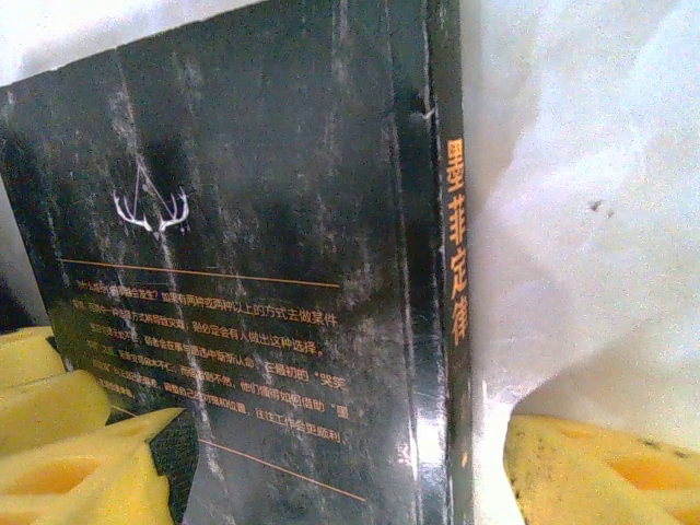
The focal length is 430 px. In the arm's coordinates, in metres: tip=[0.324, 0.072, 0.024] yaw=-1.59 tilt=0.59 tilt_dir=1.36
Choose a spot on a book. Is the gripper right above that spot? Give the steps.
Book: at (312, 358)
Spot straight below the gripper: (353, 429)
Offset right in the picture ~ -0.009 m
Offset up in the picture ~ 0.016 m
Picture right, in the arm's axes = (cos(yaw), sin(yaw)) = (cos(-1.59), sin(-1.59)) = (-0.019, -1.000)
Picture up, in the arm's axes = (-sin(yaw), cos(yaw)) = (1.000, -0.019)
Move = offset right * picture right + offset up * picture up = -0.009 * (-0.019, -1.000) + 0.016 * (1.000, -0.019) = (0.016, 0.009) m
New position = tip + move = (0.324, 0.072) + (0.016, 0.009) = (0.340, 0.081) m
Length of the move = sqrt(0.016**2 + 0.009**2) = 0.018 m
Lined up (within 0.02 m)? 0.018 < 0.02, so yes
